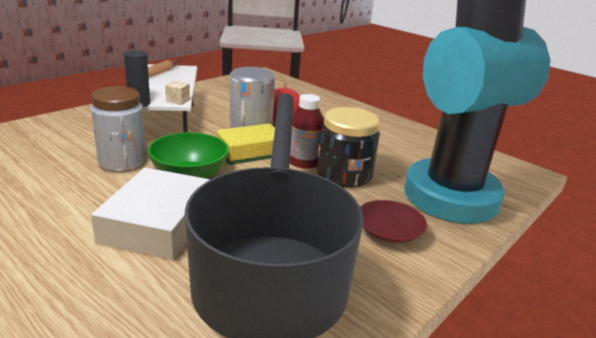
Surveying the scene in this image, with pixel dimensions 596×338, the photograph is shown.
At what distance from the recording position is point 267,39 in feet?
8.473

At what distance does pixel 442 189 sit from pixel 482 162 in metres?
0.063

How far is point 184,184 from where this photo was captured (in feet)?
1.954

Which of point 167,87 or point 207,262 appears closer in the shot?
point 207,262

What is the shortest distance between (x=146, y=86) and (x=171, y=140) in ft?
0.284

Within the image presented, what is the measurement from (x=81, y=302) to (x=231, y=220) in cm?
17.0

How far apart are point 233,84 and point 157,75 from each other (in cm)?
16.9

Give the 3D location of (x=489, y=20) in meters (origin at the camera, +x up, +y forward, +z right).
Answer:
(0.171, 0.550, 0.222)

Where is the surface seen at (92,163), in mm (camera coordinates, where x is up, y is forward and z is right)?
(8, 705, -301)

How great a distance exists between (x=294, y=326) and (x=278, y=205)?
0.163 meters

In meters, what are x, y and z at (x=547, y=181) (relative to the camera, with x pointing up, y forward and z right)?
(-0.020, 0.767, 0.404)

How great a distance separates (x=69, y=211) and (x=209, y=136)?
0.728 feet

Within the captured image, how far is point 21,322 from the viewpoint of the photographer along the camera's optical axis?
1.432 ft

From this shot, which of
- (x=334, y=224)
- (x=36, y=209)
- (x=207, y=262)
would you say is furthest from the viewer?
(x=36, y=209)

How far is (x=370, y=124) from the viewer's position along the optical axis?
0.665 meters

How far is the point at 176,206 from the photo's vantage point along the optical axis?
1.810ft

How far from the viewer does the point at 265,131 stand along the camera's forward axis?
773 millimetres

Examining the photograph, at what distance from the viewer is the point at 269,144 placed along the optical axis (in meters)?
0.748

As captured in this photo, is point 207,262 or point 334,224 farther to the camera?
point 334,224

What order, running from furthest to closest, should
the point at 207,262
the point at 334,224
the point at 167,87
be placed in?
the point at 167,87
the point at 334,224
the point at 207,262

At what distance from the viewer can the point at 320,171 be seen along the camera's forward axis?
707mm

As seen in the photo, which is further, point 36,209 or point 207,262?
point 36,209

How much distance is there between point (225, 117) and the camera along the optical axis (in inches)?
35.25
